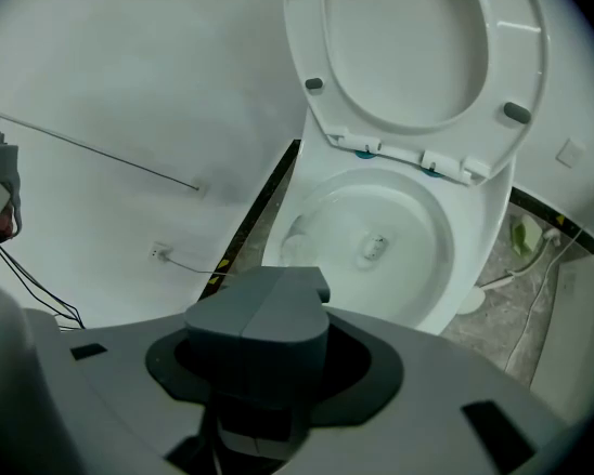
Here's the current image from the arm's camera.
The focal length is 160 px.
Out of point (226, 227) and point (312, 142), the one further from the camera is point (226, 227).
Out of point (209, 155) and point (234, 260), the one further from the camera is point (234, 260).
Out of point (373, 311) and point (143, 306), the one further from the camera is point (143, 306).
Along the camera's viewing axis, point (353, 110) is 25.2 cm out.
